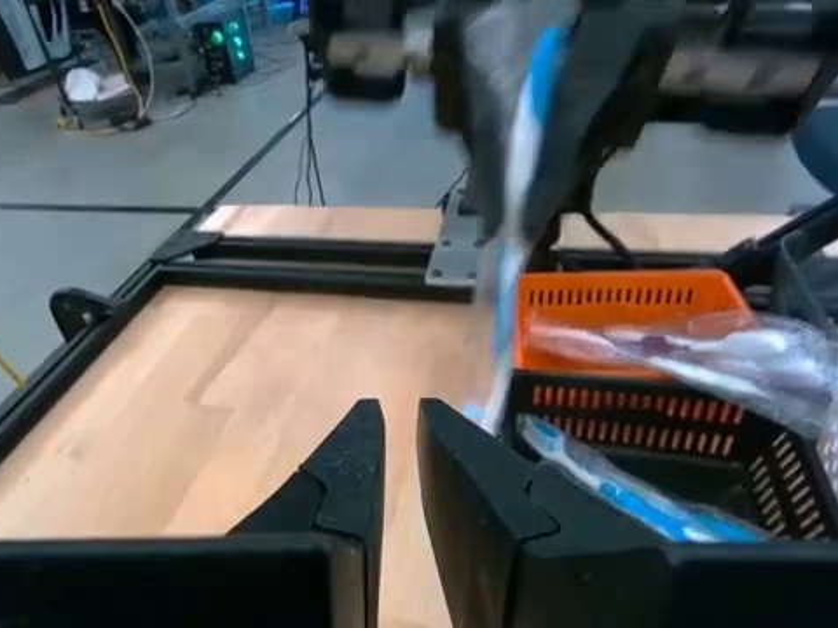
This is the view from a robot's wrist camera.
(1) Sideways distance, fingertips to the black basket at pixel (688, 471)? I need it in centimeters.
Solution: 19.5 centimeters to the right
(2) Measured only along the gripper's pointing direction, how far away from the fingertips is the black basket at pixel (688, 471)? I need it in centimeters.
Solution: 18.6 centimeters
(3) The black basket at pixel (688, 471) - up or down from the tool axis in the wrist image?
Solution: down
